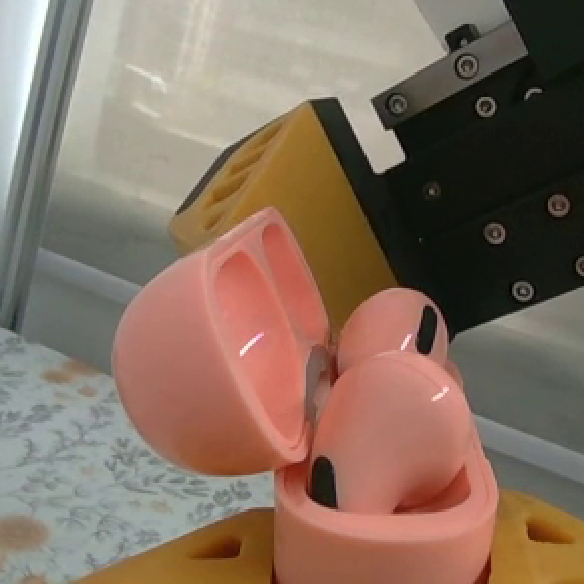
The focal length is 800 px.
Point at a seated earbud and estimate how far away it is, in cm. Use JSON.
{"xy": [393, 435], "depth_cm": 7.0}
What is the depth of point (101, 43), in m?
0.873
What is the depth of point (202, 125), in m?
0.859
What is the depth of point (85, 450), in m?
0.646
